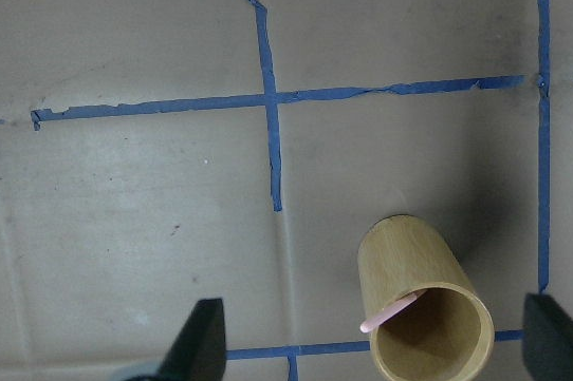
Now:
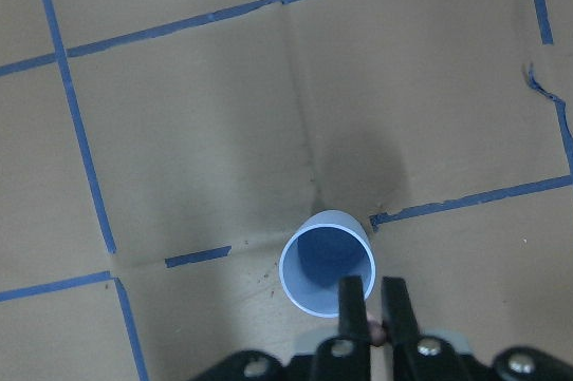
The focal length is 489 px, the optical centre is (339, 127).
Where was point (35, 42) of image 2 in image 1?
out of view
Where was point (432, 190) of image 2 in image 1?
[106, 90]
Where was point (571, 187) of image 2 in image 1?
[263, 108]
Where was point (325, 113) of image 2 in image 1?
out of view
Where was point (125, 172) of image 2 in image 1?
out of view
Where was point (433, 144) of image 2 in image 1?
[111, 35]
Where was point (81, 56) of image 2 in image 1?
out of view
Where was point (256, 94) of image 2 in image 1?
out of view
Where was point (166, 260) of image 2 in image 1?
out of view
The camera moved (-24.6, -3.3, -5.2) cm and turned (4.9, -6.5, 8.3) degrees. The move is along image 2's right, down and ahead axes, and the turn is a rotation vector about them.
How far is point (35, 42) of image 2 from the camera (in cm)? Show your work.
In image 1: out of view, so can't triangulate
Estimated depth ≈ 51.2 cm
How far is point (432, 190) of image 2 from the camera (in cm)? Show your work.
In image 1: (106, 90)
Lens distortion: small
Without the rotation = (106, 90) rotated by (-4.9, 6.5, -8.3) degrees = (171, 161)
Disparity in x = 171 - 432 = -261 px
Pixels from centre = 171 - 339 = -168 px
Depth = (focal length · move right - pixels from centre · move ahead) / disparity = (489 · (-24.6) - (-168) · (-5.2)) / (-261) = (-12029.4 - 873.6) / (-261) = -12903 / (-261) = 49.4 cm
